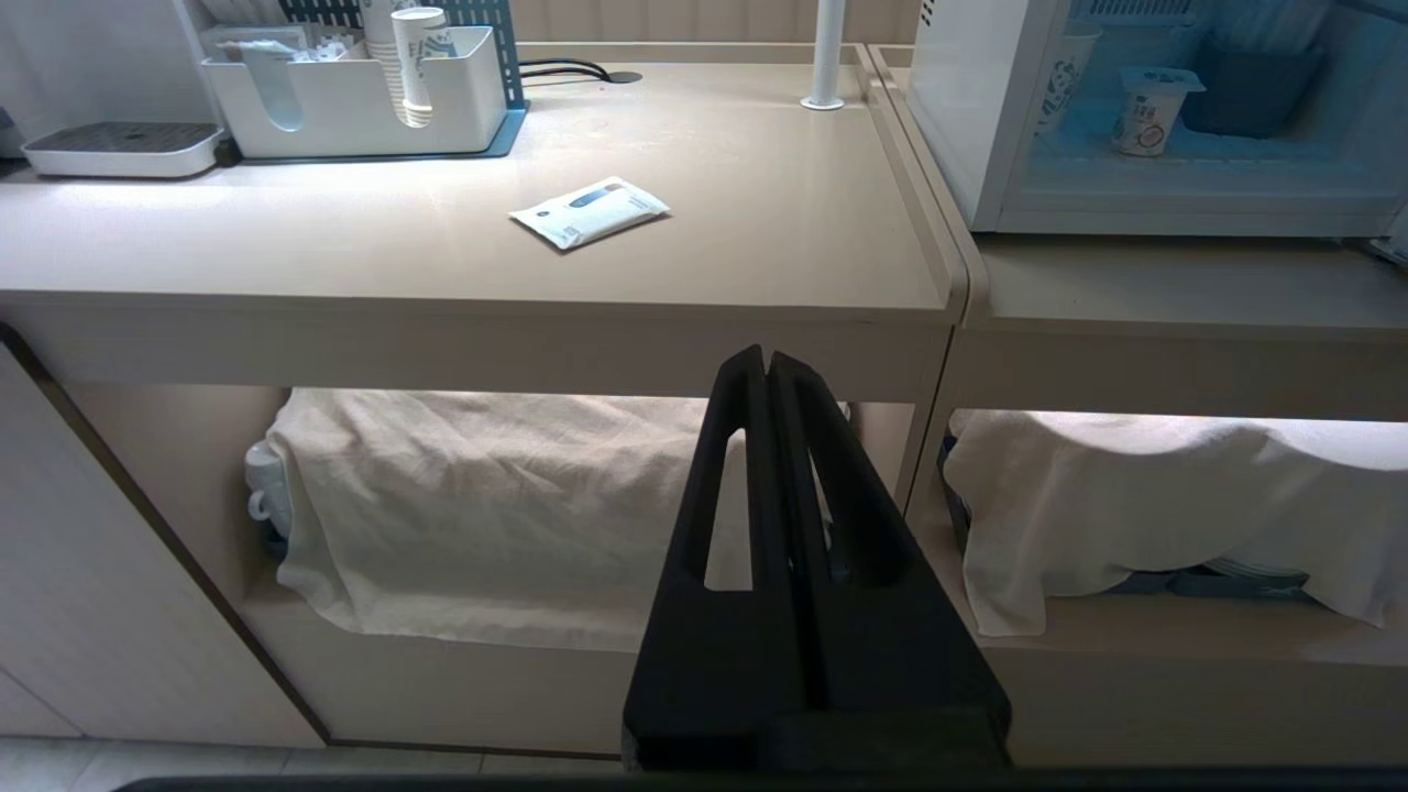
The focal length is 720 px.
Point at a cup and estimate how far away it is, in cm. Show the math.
Pixel: (1161, 86)
Edge pixels: (1153, 156), (1164, 68)
Size in the image = sqrt((1164 - 1153)**2 + (156 - 68)**2) = 89 px
Actual size ~ 7.4 cm
Depth = focal length * actual size / size in the image = 720 * 7.4 / 89 = 59.9 cm
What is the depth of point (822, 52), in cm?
88.0
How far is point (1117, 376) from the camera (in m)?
0.580
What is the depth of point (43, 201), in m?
0.722
